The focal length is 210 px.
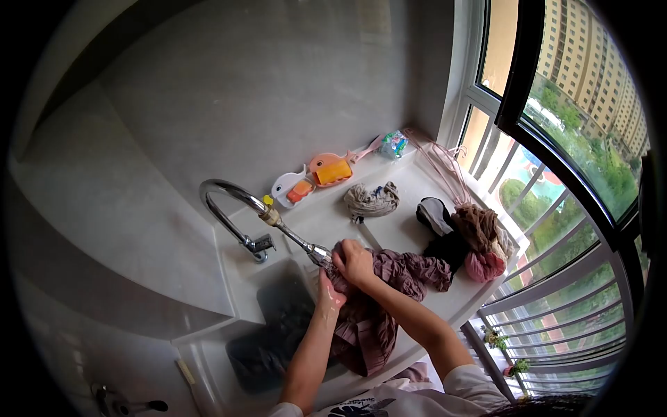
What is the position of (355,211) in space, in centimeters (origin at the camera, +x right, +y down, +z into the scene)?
(8.4, 1.8, 66.7)

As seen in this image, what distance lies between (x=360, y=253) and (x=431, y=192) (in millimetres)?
379

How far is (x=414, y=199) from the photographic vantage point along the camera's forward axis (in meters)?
0.68

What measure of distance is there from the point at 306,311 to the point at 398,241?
0.37 metres

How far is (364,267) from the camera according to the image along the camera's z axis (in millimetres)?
489

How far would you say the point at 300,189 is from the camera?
68.1 centimetres

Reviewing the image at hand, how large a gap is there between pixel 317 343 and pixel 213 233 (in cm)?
50.8

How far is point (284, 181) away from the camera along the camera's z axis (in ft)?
2.18

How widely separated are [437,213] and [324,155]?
0.40 m

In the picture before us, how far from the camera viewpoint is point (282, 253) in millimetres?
678

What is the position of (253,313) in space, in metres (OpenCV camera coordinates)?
(-0.237, 0.339, 0.579)

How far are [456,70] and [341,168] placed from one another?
538 millimetres

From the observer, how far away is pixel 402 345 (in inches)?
17.38

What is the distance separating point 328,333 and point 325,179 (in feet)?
1.48

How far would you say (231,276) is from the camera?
1.971 feet

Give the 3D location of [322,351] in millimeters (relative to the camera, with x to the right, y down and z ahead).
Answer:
(-15, 331, 403)

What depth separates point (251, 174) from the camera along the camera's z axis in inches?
24.54

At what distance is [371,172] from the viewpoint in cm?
72.1
